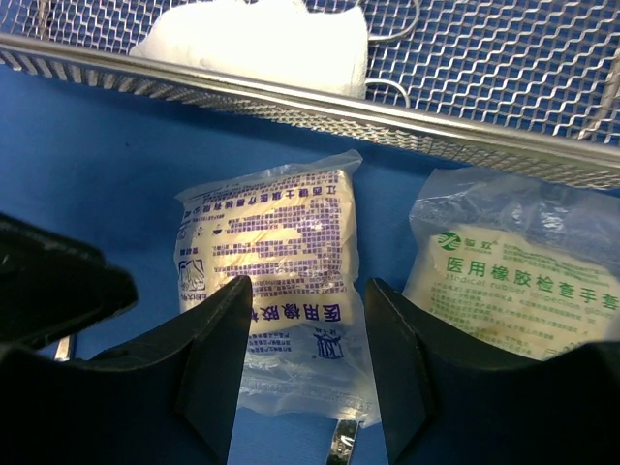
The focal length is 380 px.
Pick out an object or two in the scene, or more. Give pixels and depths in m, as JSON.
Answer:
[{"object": "green-printed packet", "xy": [523, 276], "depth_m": 0.146}]

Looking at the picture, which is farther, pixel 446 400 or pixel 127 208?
pixel 127 208

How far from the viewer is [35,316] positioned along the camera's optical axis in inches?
4.25

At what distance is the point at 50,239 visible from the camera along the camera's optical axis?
11.0 cm

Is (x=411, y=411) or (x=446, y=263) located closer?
(x=411, y=411)

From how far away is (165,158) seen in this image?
21.0 cm

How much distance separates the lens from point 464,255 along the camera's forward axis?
0.498 feet

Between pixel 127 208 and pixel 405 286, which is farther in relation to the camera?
pixel 127 208

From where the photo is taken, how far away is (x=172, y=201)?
0.684 feet

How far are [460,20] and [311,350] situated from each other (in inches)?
6.44

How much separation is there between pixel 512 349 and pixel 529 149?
7.8 centimetres

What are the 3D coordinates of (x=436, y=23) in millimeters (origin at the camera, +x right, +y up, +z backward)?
(59, 96, -174)

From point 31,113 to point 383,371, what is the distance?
252 mm

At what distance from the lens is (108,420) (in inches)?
2.10

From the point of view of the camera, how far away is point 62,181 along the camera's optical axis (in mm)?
225

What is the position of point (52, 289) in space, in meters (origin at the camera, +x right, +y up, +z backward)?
(-0.075, -0.017, -0.111)

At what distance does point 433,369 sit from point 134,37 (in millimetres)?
232

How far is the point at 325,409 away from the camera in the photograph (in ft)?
0.575
